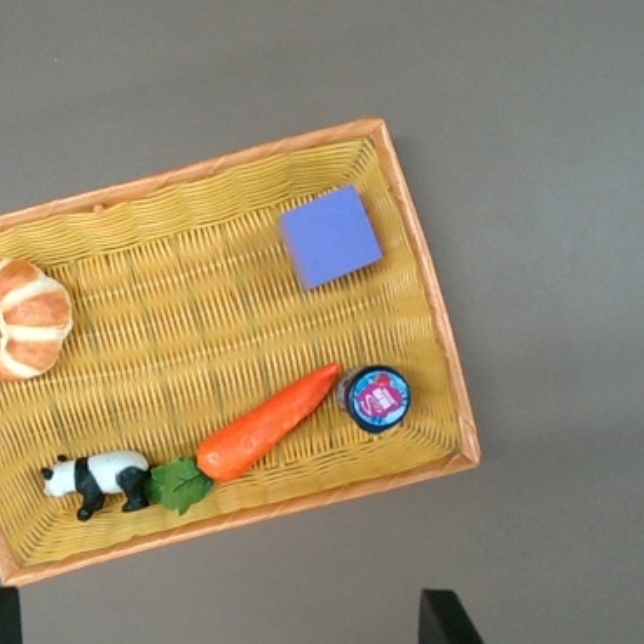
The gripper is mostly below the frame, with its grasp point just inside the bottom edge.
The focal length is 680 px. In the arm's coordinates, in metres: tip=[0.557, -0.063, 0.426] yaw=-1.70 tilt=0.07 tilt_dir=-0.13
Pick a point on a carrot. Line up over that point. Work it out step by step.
Carrot: pixel (231, 449)
Where the gripper would land: (251, 440)
Gap right in the image ≈ -0.016 m
Gap up in the image ≈ -0.007 m
Image right, in the arm's axes = (cos(yaw), sin(yaw)) = (cos(-1.70), sin(-1.70)) = (-0.129, -0.992)
Image up, in the arm's axes = (-sin(yaw), cos(yaw)) = (0.992, -0.129)
Move = gap right × image right + gap up × image up = -0.016 × (-0.129, -0.992) + (-0.007) × (0.992, -0.129) = (-0.005, 0.017) m
Target = tip + move = (0.557, -0.063) + (-0.005, 0.017) = (0.552, -0.046) m
Length of the move = √((-0.005)² + 0.017²) = 0.018 m
Already lined up (within 0.02 m)? 0.018 < 0.02, so yes
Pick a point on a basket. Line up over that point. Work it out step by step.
Basket: pixel (196, 322)
Where the gripper would land: (251, 440)
Gap right in the image ≈ -0.045 m
Gap up in the image ≈ 0.099 m
Image right, in the arm's axes = (cos(yaw), sin(yaw)) = (cos(-1.70), sin(-1.70)) = (-0.129, -0.992)
Image up, in the arm's axes = (-sin(yaw), cos(yaw)) = (0.992, -0.129)
Move = gap right × image right + gap up × image up = -0.045 × (-0.129, -0.992) + 0.099 × (0.992, -0.129) = (0.104, 0.032) m
Target = tip + move = (0.557, -0.063) + (0.104, 0.032) = (0.661, -0.031) m
Length of the move = √(0.104² + 0.032²) = 0.109 m
Already lined up (within 0.02 m)? 0.109 ≥ 0.02, so no
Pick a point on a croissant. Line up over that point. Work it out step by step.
Croissant: pixel (30, 304)
Where the gripper would land: (251, 440)
Gap right in the image ≈ -0.171 m
Gap up in the image ≈ 0.113 m
Image right, in the arm's axes = (cos(yaw), sin(yaw)) = (cos(-1.70), sin(-1.70)) = (-0.129, -0.992)
Image up, in the arm's axes = (-sin(yaw), cos(yaw)) = (0.992, -0.129)
Move = gap right × image right + gap up × image up = -0.171 × (-0.129, -0.992) + 0.113 × (0.992, -0.129) = (0.134, 0.155) m
Target = tip + move = (0.557, -0.063) + (0.134, 0.155) = (0.691, 0.092) m
Length of the move = √(0.134² + 0.155²) = 0.205 m
Already lined up (within 0.02 m)? 0.205 ≥ 0.02, so no
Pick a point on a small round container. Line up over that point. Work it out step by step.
Small round container: pixel (374, 393)
Where the gripper would land: (251, 440)
Gap right in the image ≈ 0.094 m
Gap up in the image ≈ 0.038 m
Image right, in the arm's axes = (cos(yaw), sin(yaw)) = (cos(-1.70), sin(-1.70)) = (-0.129, -0.992)
Image up, in the arm's axes = (-sin(yaw), cos(yaw)) = (0.992, -0.129)
Move = gap right × image right + gap up × image up = 0.094 × (-0.129, -0.992) + 0.038 × (0.992, -0.129) = (0.026, -0.098) m
Target = tip + move = (0.557, -0.063) + (0.026, -0.098) = (0.583, -0.161) m
Length of the move = √(0.026² + (-0.098)²) = 0.101 m
Already lined up (within 0.02 m)? 0.101 ≥ 0.02, so no
